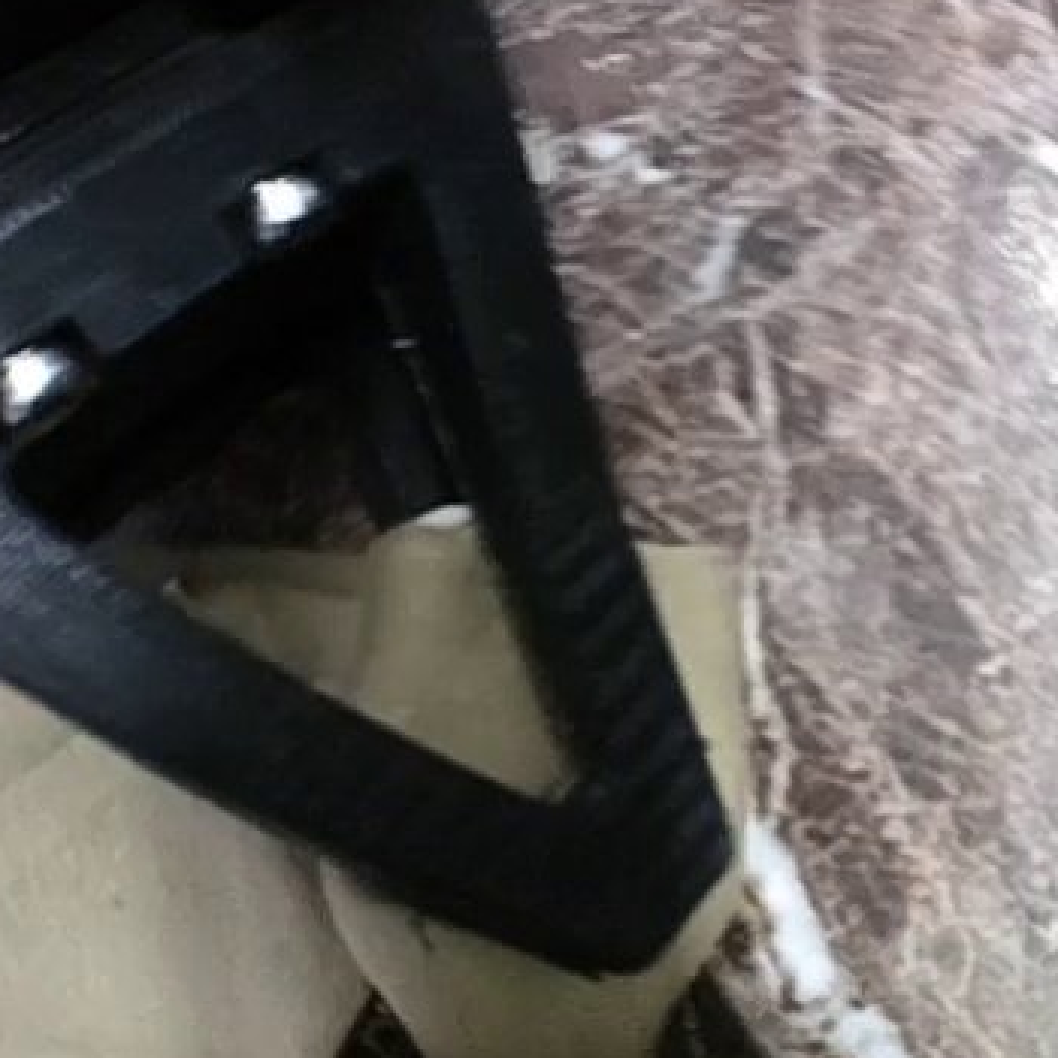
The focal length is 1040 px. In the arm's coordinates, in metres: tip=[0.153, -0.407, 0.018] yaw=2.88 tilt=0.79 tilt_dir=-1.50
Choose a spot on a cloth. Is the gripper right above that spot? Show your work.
Cloth: pixel (28, 956)
Where the gripper would land: (550, 997)
Error right in the picture: about -0.064 m
Error up in the picture: about -0.003 m
Picture right, in the arm's axes = (cos(yaw), sin(yaw)) = (cos(2.88), sin(2.88)) = (-0.966, 0.259)
Picture up, in the arm's axes = (-sin(yaw), cos(yaw)) = (-0.259, -0.966)
Move = error right * picture right + error up * picture up = -0.064 * (-0.966, 0.259) + (-0.003) * (-0.259, -0.966) = (0.063, -0.014) m
Target = tip + move = (0.153, -0.407) + (0.063, -0.014) = (0.216, -0.421) m
Distance to move = sqrt(0.063^2 + (-0.014)^2) = 0.065 m
Lined up (within 0.02 m)? 0.065 >= 0.02, so no
